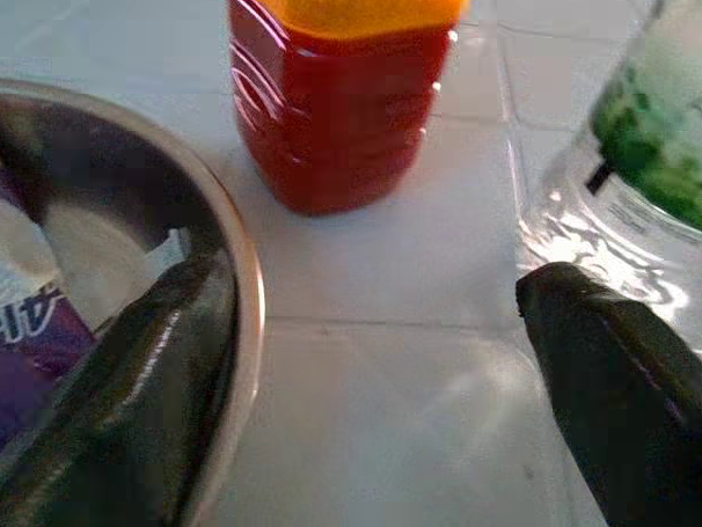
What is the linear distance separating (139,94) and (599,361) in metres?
0.204

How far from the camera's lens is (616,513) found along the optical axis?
0.071 metres

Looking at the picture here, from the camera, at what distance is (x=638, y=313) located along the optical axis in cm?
7.0

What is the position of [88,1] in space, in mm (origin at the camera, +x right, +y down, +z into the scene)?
(-132, -132, 234)

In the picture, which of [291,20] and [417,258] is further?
[417,258]

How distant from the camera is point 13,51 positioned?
21.0 centimetres

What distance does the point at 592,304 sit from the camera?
0.075 meters

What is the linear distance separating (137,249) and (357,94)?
0.262 feet

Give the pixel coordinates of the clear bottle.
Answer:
(660, 145)

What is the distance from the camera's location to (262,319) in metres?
0.095

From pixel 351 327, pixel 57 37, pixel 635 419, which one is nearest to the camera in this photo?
pixel 635 419

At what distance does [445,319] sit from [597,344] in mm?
81

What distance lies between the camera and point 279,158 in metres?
0.154

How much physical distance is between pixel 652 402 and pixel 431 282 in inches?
3.93

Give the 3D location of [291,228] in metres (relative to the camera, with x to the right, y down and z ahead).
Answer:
(-0.021, -0.012, 0.166)

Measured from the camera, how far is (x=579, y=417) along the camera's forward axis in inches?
3.10

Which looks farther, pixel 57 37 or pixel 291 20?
pixel 57 37

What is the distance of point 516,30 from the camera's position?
270mm
